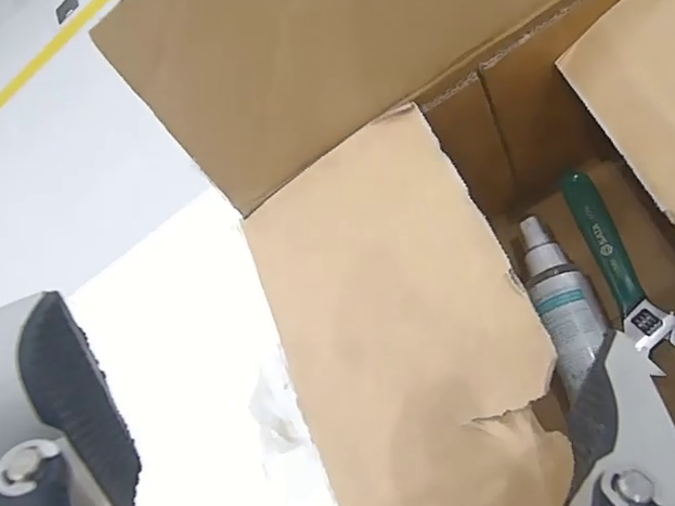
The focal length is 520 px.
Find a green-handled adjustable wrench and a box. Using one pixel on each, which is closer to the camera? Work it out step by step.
Green-handled adjustable wrench: at (647, 324), depth: about 30.7 cm
Box: at (383, 42), depth: about 23.8 cm
Depths: 23.8 < 30.7
Answer: box
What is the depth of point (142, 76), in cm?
23.3
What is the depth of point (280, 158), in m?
0.270
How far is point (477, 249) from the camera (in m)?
0.226
